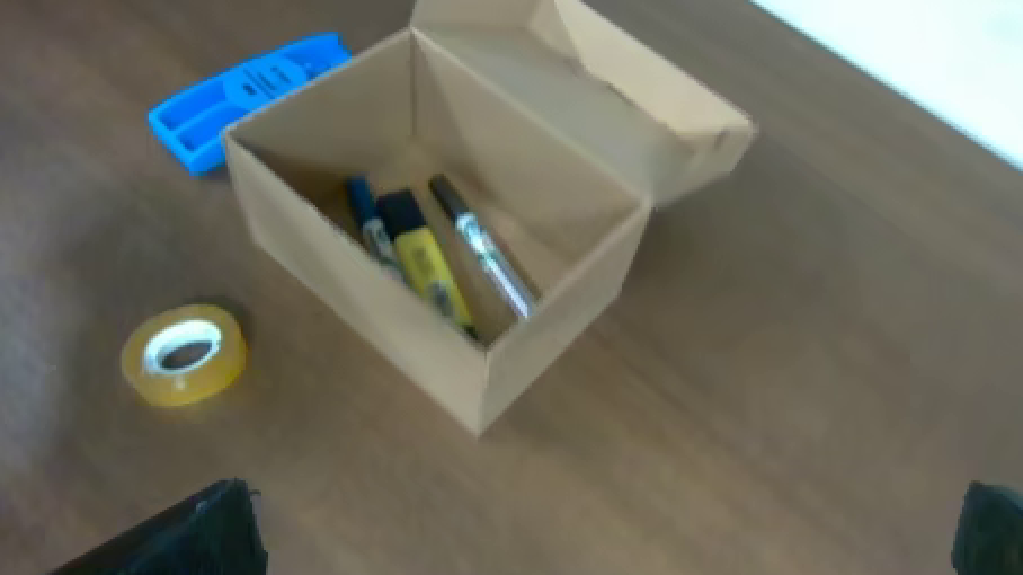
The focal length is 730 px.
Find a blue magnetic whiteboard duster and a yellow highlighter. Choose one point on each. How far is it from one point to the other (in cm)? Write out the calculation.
Blue magnetic whiteboard duster: at (228, 95), depth: about 48.9 cm
Yellow highlighter: at (420, 253), depth: about 46.2 cm
Gap in the image plane: about 17.3 cm
Depth gap = 48.9 - 46.2 = 2.7 cm
Distance = sqrt(gap in the image plane^2 + depth gap^2) = sqrt(17.3^2 + 2.7^2) = 17.5 cm
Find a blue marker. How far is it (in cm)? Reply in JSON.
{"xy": [359, 192], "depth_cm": 48.3}
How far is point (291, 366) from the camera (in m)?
0.420
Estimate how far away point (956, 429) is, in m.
0.484
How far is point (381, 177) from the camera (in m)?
0.506
